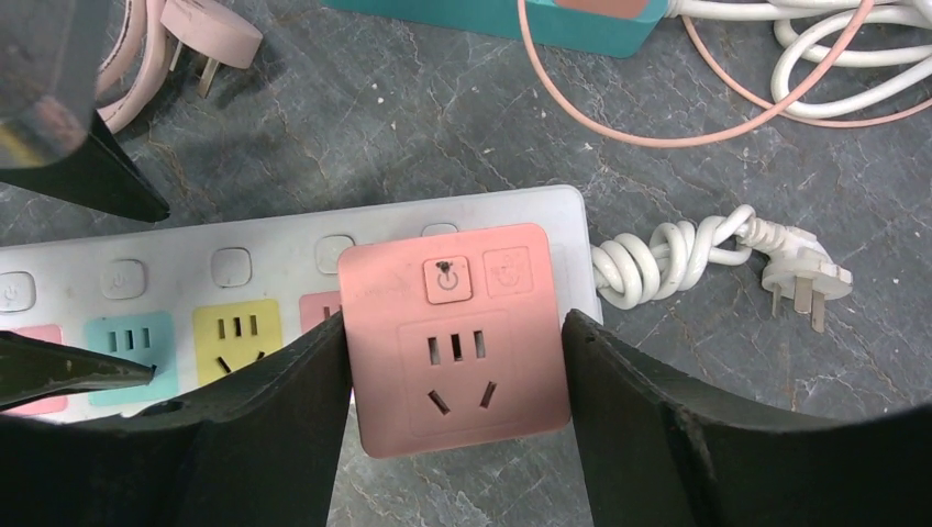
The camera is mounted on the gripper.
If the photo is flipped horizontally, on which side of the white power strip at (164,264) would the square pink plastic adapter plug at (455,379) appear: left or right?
Left.

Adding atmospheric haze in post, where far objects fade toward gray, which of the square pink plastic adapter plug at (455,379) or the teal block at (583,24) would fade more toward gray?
The teal block.

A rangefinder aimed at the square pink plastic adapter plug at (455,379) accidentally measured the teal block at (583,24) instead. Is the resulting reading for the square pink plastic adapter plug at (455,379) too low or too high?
Too high.

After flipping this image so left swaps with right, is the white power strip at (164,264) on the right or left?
Right.

